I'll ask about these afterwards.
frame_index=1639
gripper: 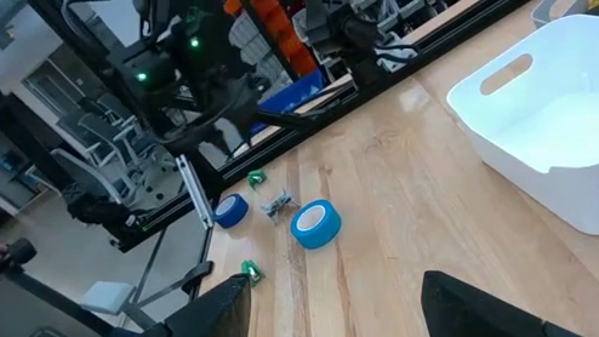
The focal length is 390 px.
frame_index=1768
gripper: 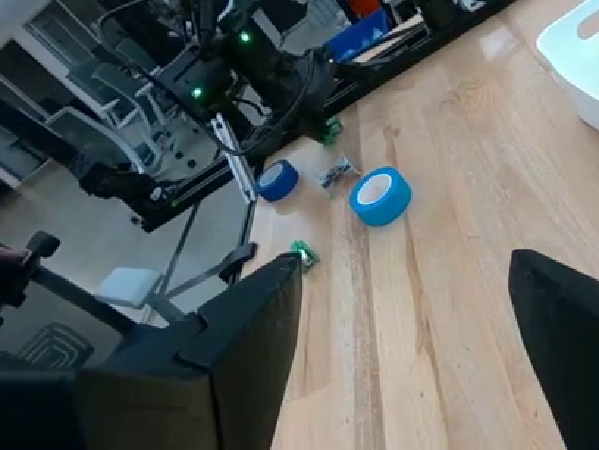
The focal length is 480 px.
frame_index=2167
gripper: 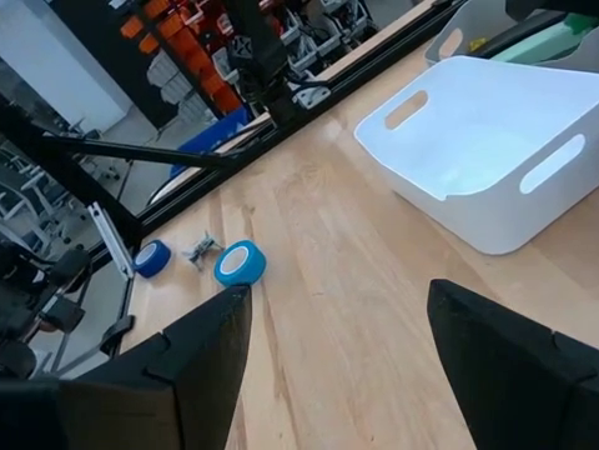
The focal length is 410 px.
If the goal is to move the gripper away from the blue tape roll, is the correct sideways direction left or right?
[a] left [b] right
b

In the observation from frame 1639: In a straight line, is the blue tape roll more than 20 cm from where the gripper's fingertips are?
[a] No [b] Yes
b

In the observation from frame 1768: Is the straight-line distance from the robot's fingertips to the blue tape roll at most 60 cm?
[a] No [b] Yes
b

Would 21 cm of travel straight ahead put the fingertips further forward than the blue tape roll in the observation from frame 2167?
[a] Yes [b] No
b

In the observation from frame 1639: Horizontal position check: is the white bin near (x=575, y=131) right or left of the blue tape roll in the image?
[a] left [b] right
b

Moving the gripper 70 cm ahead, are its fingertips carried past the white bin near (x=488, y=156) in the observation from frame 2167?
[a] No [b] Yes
b

